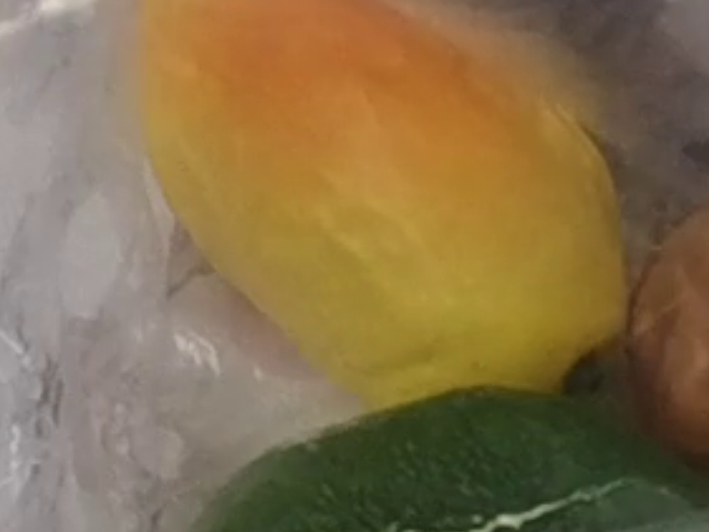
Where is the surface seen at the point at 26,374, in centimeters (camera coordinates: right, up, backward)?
(-5.9, -1.9, -14.8)

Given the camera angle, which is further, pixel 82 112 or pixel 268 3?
pixel 82 112

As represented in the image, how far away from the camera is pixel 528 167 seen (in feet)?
0.376

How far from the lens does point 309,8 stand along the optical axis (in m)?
0.123

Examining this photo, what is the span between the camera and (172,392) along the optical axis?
14.5 cm

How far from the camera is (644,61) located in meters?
0.129

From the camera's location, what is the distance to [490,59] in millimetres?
125

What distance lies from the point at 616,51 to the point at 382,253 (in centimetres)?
5.2

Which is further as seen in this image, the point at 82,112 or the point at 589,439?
the point at 82,112

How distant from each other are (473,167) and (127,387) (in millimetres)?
73

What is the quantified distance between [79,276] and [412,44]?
0.262 feet

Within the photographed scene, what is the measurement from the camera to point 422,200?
0.110 metres

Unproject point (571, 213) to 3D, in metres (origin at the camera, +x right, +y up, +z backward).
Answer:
(0.029, 0.007, -0.115)

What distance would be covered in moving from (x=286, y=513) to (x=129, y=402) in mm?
64

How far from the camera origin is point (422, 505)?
0.085 meters

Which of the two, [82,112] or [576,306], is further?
[82,112]

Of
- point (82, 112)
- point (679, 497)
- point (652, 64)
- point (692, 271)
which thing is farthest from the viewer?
point (82, 112)

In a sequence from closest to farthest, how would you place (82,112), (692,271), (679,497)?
(679,497) < (692,271) < (82,112)

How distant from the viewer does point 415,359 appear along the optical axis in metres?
0.111

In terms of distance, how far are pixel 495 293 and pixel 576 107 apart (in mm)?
39

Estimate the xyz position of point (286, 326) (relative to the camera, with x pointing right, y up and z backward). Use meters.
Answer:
(-0.010, -0.009, -0.126)

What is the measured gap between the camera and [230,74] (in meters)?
0.122

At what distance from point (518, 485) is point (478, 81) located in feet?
0.195
